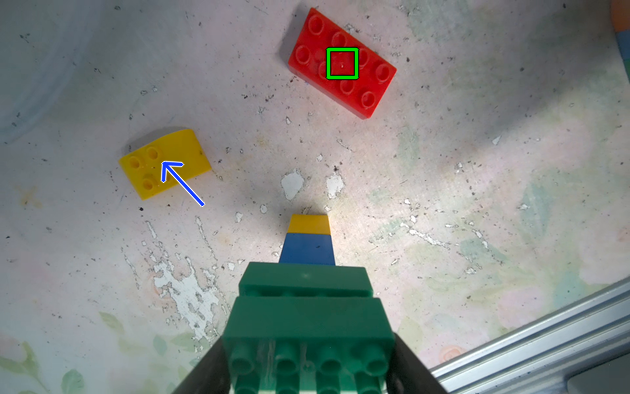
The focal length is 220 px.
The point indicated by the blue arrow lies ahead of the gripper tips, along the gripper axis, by 9.7 cm.
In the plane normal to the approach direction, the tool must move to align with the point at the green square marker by 2.2 cm right and 10.3 cm up.
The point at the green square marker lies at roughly 14.1 cm from the camera.
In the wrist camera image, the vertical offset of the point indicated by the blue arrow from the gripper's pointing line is 4.5 cm up.
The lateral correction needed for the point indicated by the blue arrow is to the left.
